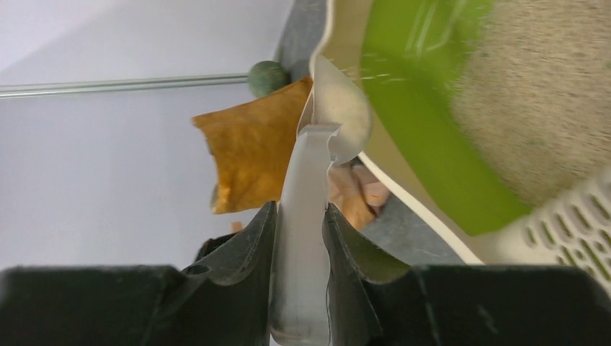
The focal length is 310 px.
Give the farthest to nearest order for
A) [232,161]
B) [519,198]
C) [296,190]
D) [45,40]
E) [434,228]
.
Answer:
[45,40], [232,161], [519,198], [434,228], [296,190]

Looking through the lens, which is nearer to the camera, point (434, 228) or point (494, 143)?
point (434, 228)

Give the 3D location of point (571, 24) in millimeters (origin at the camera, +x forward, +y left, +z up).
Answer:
(241, -209, 117)

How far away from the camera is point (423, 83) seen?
0.40 metres

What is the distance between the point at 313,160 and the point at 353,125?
0.04 meters

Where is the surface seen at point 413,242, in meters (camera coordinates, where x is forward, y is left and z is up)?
(0.487, -0.172, -0.108)

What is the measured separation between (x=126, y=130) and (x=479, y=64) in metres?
1.06

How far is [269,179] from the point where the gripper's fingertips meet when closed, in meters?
0.48

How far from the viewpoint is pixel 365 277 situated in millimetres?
66

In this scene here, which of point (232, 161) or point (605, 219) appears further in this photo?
point (232, 161)

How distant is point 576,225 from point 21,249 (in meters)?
1.24

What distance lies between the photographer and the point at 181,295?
0.04 meters

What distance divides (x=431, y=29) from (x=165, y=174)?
942mm

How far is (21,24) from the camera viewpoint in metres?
0.72

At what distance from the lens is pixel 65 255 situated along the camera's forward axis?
3.048 ft

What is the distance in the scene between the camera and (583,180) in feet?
0.82

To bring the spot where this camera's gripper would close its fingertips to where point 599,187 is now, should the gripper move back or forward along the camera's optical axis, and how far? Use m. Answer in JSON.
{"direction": "forward", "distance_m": 0.033}

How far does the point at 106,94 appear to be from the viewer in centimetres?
103.1

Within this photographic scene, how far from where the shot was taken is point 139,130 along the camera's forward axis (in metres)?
1.05

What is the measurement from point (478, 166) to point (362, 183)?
0.23 meters

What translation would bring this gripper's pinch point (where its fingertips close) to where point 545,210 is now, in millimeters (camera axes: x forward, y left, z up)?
(74, -177, -9)

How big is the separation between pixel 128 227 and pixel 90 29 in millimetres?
579

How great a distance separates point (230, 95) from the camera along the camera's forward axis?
3.830ft

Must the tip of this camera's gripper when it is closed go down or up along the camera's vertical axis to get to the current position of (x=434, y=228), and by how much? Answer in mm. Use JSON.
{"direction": "down", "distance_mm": 31}

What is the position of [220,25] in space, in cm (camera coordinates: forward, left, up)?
(86.9, 23.5, 41.7)

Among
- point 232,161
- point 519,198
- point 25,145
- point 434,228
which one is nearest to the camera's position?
point 434,228

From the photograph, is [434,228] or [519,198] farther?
[519,198]
